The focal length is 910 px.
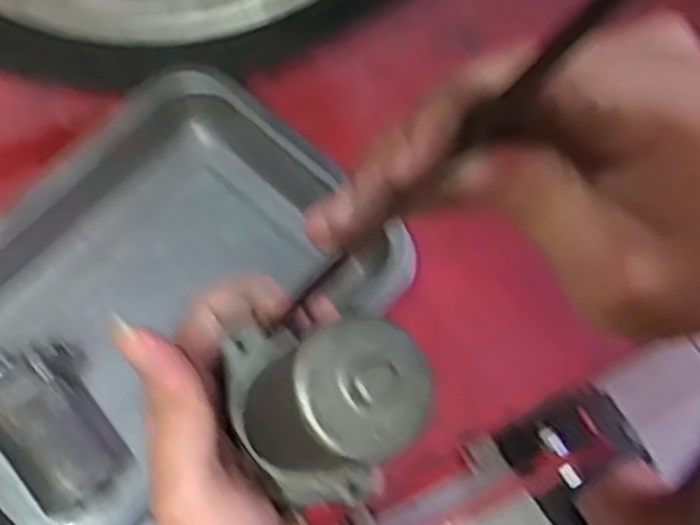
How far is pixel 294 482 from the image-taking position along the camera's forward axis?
0.35 m

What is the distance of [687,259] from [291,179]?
1.212 feet

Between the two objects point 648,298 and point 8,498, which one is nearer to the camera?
point 648,298

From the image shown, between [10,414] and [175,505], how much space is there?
0.775 feet

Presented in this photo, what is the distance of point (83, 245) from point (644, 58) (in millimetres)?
434

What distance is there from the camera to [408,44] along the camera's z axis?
0.66 m

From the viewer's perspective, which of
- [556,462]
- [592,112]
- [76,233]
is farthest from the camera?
[556,462]

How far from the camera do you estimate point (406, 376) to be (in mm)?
300

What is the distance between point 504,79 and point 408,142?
0.090 ft

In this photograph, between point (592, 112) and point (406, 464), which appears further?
point (406, 464)

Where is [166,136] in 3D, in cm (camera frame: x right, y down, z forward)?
(-12.5, -8.5, 61.2)

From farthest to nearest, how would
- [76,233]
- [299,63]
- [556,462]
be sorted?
1. [556,462]
2. [299,63]
3. [76,233]

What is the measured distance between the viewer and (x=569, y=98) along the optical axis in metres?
0.23

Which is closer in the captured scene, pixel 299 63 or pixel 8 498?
pixel 8 498

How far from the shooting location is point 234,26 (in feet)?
1.86

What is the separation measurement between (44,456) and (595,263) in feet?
1.15

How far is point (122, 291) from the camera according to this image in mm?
582

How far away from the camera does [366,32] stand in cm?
65.3

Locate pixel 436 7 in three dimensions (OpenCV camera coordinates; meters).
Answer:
(0.060, -0.180, 0.649)

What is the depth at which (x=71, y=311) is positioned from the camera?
571mm

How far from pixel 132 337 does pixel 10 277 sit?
32.2cm

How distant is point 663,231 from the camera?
0.24m

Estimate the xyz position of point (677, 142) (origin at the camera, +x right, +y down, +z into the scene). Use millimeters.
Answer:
(81, -30, 231)
